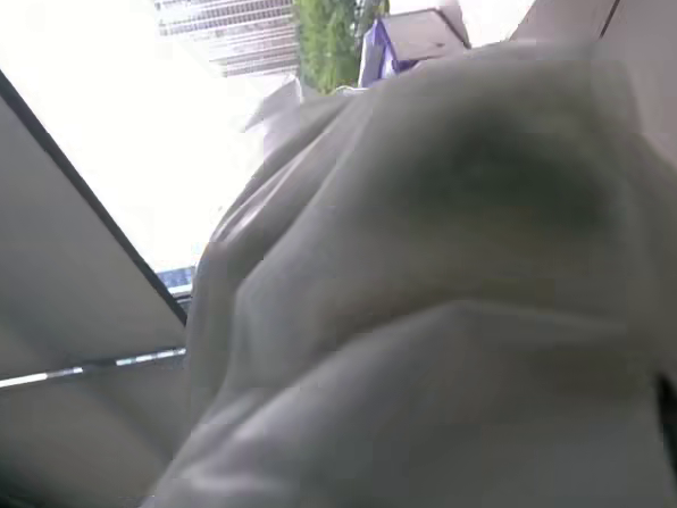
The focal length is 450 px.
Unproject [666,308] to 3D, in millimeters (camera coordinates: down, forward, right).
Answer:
(8, 63, 46)

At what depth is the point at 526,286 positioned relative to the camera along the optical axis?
0.068 m

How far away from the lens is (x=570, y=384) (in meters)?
0.060

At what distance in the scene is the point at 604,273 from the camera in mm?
66

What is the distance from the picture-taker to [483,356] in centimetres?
6.3

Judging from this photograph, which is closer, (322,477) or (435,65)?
(322,477)

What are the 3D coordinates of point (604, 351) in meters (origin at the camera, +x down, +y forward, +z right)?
(0.013, 0.061, 0.036)

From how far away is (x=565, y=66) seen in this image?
0.075 metres

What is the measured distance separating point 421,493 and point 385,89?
0.067 metres

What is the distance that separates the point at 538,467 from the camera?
5.6cm

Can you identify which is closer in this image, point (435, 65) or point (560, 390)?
point (560, 390)

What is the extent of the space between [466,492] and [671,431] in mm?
28

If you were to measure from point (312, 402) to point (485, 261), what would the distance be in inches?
1.34

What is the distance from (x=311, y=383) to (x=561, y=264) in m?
0.042

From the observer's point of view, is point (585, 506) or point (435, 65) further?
point (435, 65)

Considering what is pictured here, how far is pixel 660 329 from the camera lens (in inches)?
2.42

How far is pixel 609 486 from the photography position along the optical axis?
53 millimetres

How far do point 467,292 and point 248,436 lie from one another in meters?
0.038

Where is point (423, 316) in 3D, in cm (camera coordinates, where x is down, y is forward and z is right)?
(0.9, 6.6, 1.2)

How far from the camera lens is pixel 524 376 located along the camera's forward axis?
61mm
